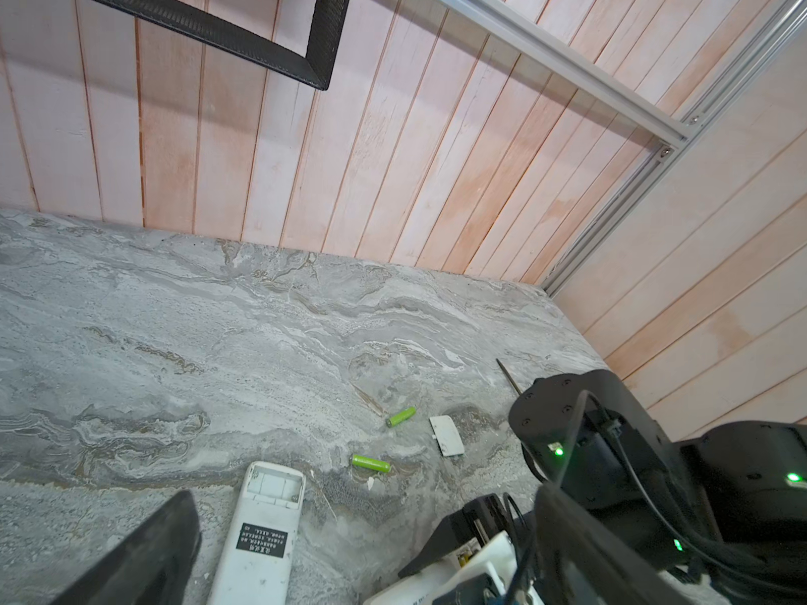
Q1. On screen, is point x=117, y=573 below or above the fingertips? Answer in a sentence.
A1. Point x=117, y=573 appears below the fingertips in the picture.

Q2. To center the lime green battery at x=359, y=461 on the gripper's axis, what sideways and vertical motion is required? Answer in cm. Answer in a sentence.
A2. The in-plane displacement from the gripper axis to the lime green battery at x=359, y=461 amounts to 0.2 cm to the left and 20.1 cm down.

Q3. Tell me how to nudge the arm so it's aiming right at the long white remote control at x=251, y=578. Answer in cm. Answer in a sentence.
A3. Jog 8.2 cm to the left and 19.1 cm down.

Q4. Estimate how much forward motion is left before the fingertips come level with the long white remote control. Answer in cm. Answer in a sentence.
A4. That'd be 8.2 cm.

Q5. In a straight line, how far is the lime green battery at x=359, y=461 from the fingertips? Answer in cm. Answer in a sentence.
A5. Distance is 27.7 cm.

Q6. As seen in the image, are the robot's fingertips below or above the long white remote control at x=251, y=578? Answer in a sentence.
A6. The robot's fingertips appear above the long white remote control at x=251, y=578 in the image.

